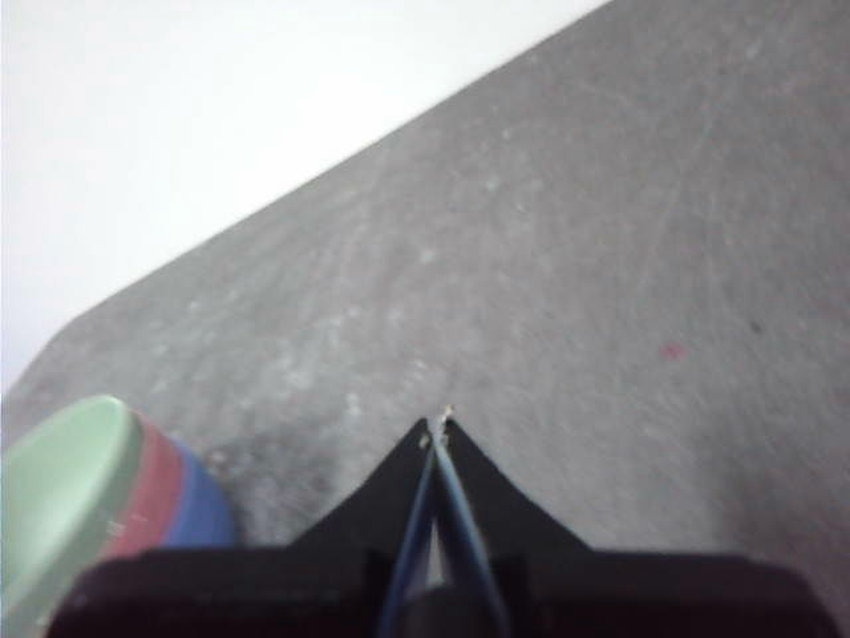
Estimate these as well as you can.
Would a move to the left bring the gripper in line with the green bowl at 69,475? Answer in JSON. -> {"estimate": true}
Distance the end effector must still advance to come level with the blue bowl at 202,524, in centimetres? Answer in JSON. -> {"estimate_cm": 13.3}
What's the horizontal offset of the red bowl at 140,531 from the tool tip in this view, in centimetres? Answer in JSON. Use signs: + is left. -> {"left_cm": 13.4}
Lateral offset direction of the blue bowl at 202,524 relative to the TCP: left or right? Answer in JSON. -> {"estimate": "left"}
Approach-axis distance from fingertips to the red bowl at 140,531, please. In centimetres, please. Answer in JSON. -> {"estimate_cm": 10.5}
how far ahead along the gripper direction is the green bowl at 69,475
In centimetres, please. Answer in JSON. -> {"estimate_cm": 18.6}
